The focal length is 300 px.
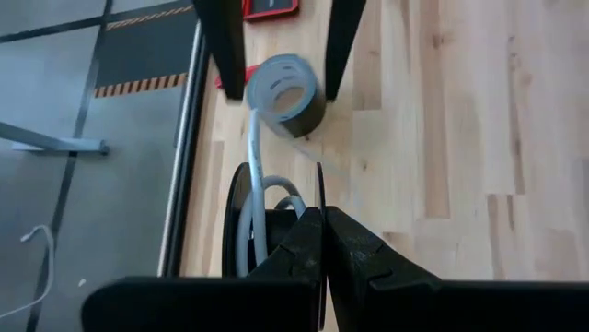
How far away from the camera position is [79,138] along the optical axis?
5.762 feet

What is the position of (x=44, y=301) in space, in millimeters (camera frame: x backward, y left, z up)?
(-1550, 1324, -696)

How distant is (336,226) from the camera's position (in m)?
0.088

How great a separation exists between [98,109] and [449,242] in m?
2.008

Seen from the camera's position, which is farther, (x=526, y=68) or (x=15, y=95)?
(x=15, y=95)

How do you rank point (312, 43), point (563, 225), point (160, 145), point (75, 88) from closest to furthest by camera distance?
point (563, 225) → point (312, 43) → point (160, 145) → point (75, 88)

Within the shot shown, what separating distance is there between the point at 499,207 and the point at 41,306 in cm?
209.0

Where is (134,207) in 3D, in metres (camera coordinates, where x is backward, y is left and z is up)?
(-1.517, 0.827, -0.202)

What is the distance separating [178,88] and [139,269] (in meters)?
0.950

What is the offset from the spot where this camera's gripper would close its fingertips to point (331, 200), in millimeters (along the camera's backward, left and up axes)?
(-333, -42, -28)

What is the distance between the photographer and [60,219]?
1656 mm

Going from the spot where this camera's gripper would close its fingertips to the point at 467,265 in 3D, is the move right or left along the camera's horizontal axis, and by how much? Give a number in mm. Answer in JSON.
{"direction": "right", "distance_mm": 205}

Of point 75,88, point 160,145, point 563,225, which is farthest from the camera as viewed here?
point 75,88

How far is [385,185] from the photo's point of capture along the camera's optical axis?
1.391 feet

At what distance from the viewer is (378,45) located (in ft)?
1.567

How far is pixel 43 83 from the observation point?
6.530ft

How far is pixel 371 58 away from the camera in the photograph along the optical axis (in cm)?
47.6

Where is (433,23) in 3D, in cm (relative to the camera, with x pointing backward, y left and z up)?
(-45.9, -21.3, 22.5)

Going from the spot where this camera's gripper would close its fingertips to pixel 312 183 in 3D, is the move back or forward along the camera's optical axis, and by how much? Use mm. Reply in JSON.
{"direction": "forward", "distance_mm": 347}

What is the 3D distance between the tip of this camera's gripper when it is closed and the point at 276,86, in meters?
0.351

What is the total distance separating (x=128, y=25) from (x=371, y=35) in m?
1.940

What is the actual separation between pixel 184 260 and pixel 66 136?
1824 millimetres

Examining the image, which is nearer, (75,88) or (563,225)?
(563,225)

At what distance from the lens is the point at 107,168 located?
1640mm

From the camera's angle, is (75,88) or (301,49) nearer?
(301,49)

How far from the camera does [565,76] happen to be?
0.388m

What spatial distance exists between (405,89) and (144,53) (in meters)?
1.784
